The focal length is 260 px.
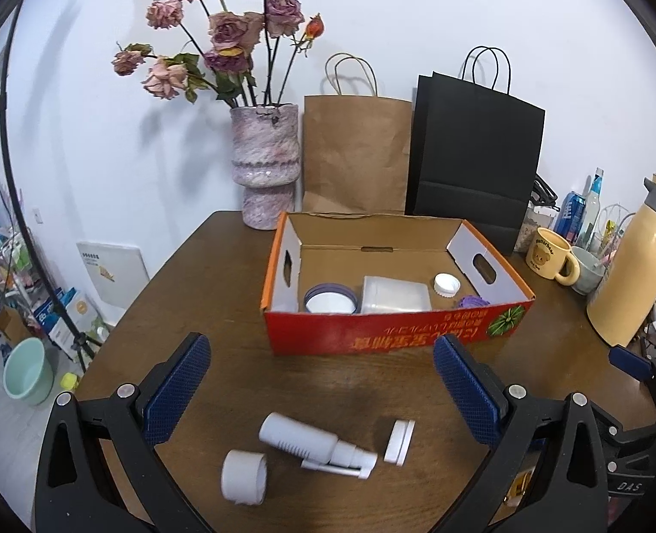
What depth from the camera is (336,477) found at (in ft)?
0.545

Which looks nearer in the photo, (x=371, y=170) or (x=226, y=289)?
(x=226, y=289)

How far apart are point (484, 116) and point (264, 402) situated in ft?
1.708

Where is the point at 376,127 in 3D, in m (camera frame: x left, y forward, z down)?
(-0.087, 0.418, -0.245)

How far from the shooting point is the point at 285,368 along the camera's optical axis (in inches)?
10.12

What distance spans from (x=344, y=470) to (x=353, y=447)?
0.89 inches

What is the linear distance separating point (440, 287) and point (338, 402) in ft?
0.725

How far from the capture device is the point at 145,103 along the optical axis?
0.438m

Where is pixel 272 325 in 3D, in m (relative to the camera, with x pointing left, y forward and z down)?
(0.051, 0.238, 0.055)

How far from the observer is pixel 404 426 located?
0.576 ft

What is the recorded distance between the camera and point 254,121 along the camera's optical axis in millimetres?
368

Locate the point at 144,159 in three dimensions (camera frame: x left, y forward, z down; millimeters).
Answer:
(478, 524, -276)

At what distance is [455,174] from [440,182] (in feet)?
0.108

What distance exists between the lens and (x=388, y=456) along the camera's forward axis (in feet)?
0.531

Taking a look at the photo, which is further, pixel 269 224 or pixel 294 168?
pixel 269 224

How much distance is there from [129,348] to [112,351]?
0.028 m

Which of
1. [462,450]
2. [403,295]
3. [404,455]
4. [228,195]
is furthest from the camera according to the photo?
[228,195]

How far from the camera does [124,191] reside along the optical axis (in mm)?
576

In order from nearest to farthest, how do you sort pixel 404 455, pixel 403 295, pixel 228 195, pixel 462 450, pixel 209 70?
1. pixel 404 455
2. pixel 462 450
3. pixel 403 295
4. pixel 209 70
5. pixel 228 195

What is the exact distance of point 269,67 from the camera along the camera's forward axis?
302 millimetres

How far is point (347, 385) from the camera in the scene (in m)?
0.245

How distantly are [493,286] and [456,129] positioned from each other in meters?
0.261
